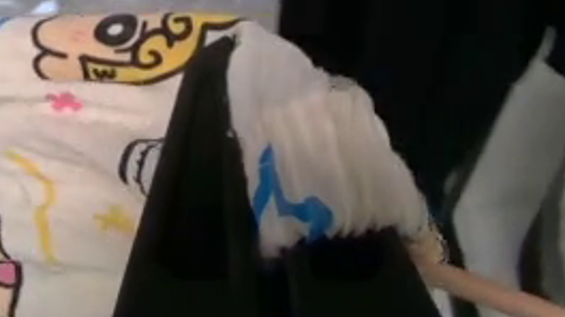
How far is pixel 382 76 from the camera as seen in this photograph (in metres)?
0.858

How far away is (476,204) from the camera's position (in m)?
1.350

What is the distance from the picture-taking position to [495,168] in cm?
138.7

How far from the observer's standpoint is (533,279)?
118.4cm

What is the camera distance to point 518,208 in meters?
1.341
